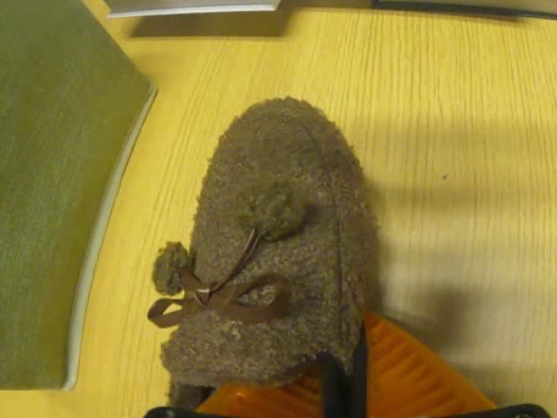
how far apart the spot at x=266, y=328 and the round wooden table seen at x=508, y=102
191 millimetres.
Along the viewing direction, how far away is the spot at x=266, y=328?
111 millimetres.
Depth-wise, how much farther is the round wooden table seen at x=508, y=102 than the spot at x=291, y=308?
77 millimetres.
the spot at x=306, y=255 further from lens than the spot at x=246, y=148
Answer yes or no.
No.
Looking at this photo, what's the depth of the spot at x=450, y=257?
174 millimetres.
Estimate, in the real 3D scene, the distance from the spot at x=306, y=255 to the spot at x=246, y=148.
53 millimetres.
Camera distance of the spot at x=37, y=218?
195 millimetres.
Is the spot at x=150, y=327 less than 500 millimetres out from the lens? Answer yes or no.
Yes.
